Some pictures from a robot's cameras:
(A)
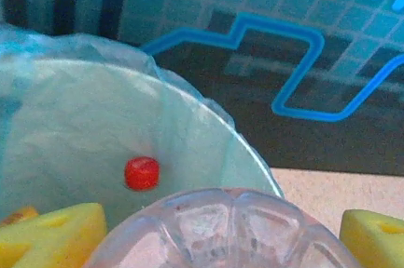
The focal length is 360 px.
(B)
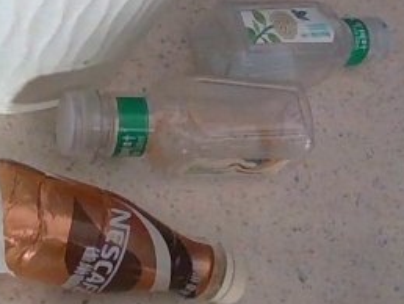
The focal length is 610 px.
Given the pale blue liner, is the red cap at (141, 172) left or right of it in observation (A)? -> right
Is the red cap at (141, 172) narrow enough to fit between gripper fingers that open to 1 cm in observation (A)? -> no
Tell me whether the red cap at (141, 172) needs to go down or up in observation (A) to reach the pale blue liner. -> up
